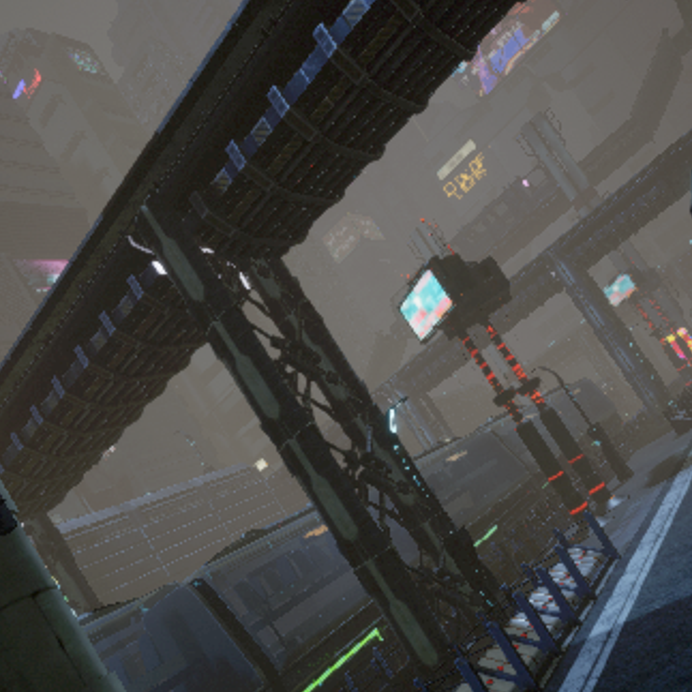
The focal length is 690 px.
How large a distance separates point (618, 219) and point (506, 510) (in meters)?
21.6

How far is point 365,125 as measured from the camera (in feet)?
47.1

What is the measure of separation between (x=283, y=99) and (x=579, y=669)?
10985 millimetres

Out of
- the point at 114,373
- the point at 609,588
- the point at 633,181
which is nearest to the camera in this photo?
the point at 609,588

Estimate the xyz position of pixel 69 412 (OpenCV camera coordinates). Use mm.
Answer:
(-7205, 1895, 18471)

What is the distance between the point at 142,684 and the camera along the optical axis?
11425 millimetres

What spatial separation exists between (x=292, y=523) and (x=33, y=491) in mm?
8992

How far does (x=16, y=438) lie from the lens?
19258 mm

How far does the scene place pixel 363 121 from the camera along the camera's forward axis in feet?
46.2

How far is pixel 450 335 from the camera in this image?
79.4 ft

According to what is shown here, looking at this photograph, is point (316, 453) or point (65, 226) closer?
point (316, 453)

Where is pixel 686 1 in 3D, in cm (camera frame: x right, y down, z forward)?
(2449, -2395, 5278)

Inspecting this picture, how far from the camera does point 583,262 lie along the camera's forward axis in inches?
1587

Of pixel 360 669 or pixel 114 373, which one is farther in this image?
pixel 114 373

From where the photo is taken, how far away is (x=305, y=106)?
14002mm

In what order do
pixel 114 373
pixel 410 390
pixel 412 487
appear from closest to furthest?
pixel 412 487 < pixel 114 373 < pixel 410 390

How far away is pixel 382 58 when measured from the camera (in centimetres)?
1307

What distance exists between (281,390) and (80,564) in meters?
29.6

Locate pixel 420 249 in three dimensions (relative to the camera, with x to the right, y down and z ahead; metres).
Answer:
(7.66, -8.98, 71.08)

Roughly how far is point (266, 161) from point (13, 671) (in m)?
10.3

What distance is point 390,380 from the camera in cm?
4723

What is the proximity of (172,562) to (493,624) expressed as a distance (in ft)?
118
